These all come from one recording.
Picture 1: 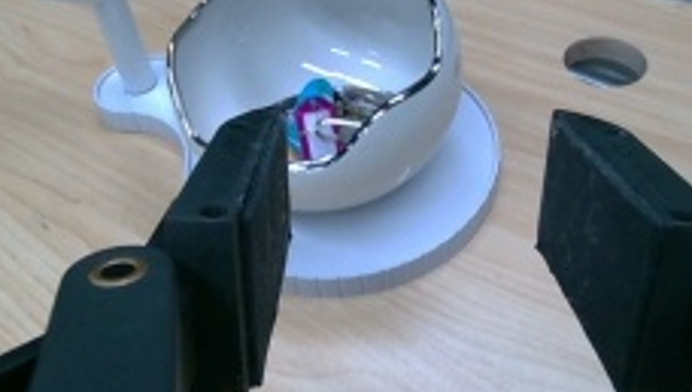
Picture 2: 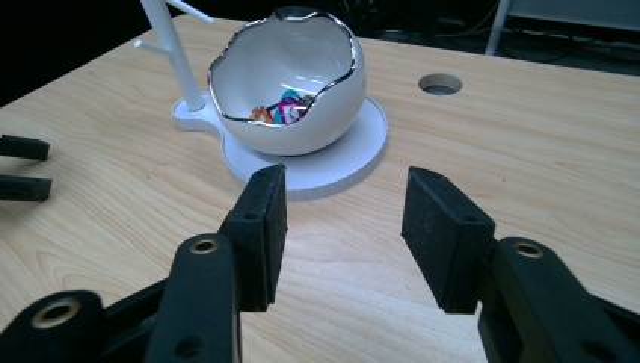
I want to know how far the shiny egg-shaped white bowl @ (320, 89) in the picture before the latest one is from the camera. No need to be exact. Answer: about 13 in
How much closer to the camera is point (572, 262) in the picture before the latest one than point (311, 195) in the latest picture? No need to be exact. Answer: 7 in
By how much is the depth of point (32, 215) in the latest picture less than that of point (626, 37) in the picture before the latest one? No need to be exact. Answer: 4 in
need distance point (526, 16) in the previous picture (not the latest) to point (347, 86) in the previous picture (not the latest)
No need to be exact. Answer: about 6 in
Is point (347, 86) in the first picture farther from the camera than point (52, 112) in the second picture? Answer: no
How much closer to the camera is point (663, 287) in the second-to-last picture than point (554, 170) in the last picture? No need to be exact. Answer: 8 in
